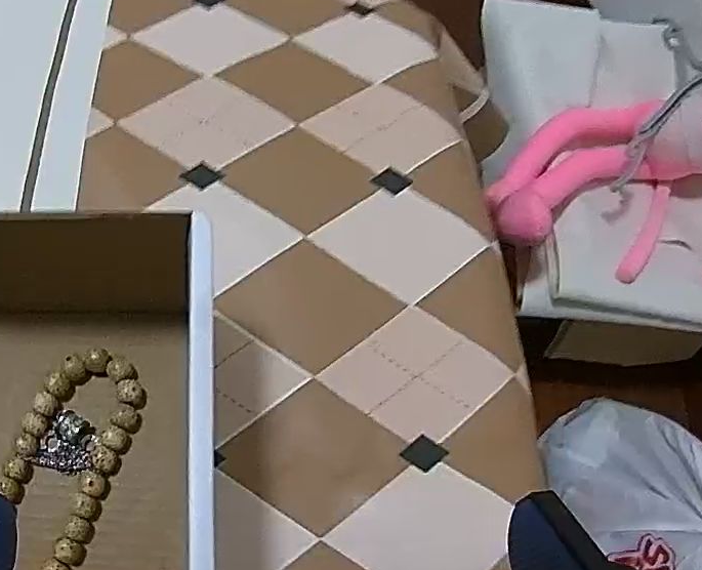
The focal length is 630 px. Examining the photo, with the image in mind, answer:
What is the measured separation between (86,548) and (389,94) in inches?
9.44

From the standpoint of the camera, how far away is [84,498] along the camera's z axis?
18.9cm

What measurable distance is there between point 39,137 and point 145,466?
0.510 feet

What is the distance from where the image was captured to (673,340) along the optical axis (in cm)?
65.5

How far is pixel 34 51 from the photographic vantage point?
0.902 ft

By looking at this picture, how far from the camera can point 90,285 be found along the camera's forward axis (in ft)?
0.664

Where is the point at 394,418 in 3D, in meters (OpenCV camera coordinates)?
(0.016, 0.049, 0.230)

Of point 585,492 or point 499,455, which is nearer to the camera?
point 499,455

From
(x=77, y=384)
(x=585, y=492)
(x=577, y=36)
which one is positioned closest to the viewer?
(x=77, y=384)

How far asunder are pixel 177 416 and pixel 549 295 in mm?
435

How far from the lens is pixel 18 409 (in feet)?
0.658

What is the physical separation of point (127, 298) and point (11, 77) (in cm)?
14.8

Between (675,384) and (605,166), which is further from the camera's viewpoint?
(675,384)

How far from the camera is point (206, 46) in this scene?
29.4 centimetres

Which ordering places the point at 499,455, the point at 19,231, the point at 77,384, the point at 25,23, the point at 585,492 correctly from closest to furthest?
the point at 19,231, the point at 77,384, the point at 499,455, the point at 25,23, the point at 585,492

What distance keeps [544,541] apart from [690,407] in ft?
2.533

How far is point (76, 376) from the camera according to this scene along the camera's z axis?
0.206 m

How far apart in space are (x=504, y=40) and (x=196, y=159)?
0.562 metres

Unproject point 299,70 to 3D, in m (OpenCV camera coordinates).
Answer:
(-0.023, -0.105, 0.297)

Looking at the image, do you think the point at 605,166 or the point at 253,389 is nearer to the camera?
the point at 253,389

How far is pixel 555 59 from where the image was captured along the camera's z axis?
69.7 centimetres

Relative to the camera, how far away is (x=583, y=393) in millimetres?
730

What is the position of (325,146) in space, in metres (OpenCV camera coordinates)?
(-0.011, -0.062, 0.279)
